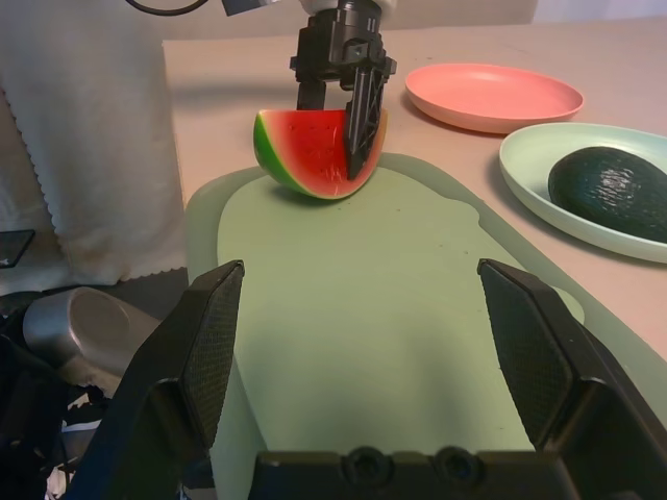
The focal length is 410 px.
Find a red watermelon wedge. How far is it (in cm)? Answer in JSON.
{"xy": [299, 148], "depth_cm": 26.9}
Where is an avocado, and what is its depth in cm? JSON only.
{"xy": [602, 184], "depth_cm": 25.8}
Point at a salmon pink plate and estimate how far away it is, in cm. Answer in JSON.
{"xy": [483, 98], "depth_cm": 45.5}
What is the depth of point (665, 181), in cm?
25.3
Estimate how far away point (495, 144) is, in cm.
38.0
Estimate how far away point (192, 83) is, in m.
0.493
